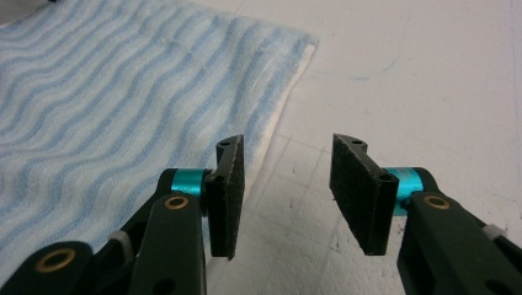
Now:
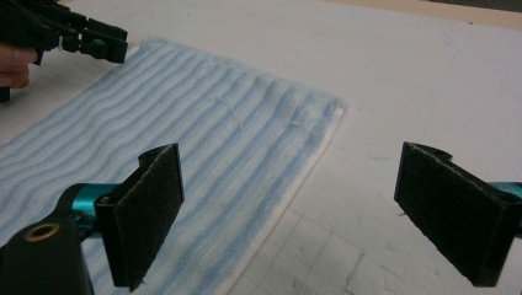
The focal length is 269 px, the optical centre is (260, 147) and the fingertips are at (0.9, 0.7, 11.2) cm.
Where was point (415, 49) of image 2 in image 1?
out of view
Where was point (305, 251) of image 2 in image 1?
[298, 172]
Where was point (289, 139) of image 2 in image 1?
[260, 75]
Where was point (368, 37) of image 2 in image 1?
out of view
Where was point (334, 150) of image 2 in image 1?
[313, 74]
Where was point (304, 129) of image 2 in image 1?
[273, 64]
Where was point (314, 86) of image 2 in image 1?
[281, 22]
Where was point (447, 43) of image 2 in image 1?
out of view
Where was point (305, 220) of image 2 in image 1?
[294, 143]
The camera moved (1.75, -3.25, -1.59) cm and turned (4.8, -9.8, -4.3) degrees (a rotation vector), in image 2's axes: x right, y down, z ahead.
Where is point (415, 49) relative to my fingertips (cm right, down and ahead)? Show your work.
Same point in image 1: out of view, so can't triangulate
Estimated depth ≈ 25.0 cm
Right of the camera ≈ 14.6 cm
Down from the camera ≈ -9.2 cm
Offset = (right, down, depth) − fingertips = (14.6, -9.2, 25.0) − (0.9, 0.7, 11.2) = (13.7, -9.9, 13.8) cm
Is that point where the fingertips would close? no
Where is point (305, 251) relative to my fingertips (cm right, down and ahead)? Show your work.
Same point in image 1: (298, 172)
Lens distortion: small
With the camera's turn undone = (298, 172) rotated by (-4.8, 9.8, 4.3) degrees = (344, 201)
Parallax in y = 201 − 251 = -50 px
Pixels from centre = 201 − 147 = 54 px
Depth = (focal length × move down − pixels from centre × move ahead) ÷ parallax = (269 × (-3.25) − 54 × (-1.59)) ÷ (-50) = (-874.25 − (-85.86)) ÷ (-50) = -788.39 ÷ (-50) = 15.8 cm
Right of the camera = (x − centre x) × depth ÷ focal length = (305 − 260) × 15.8 ÷ 269 = 2.6 cm
Down from the camera = (y − centre y) × depth ÷ focal length = (251 − 147) × 15.8 ÷ 269 = 6.1 cm
Offset = (right, down, depth) − fingertips = (2.6, 6.1, 15.8) − (0.9, 0.7, 11.2) = (1.7, 5.4, 4.6) cm
Is that point where the fingertips would close? no
